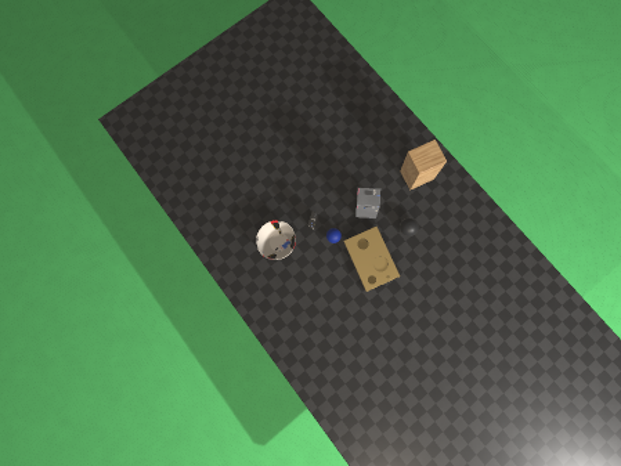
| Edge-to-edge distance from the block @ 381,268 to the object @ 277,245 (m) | 0.13 m |
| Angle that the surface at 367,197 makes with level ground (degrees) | 0 degrees |
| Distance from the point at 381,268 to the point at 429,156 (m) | 0.32 m |
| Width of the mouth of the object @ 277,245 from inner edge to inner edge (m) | 0.10 m |
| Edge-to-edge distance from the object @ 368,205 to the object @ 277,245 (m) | 0.17 m |
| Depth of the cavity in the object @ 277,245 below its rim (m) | 0.05 m |
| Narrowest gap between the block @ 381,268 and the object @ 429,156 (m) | 0.14 m |
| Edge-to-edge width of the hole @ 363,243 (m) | 0.03 m |
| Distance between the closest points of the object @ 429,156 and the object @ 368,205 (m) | 0.10 m |
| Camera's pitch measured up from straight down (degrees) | 9 degrees |
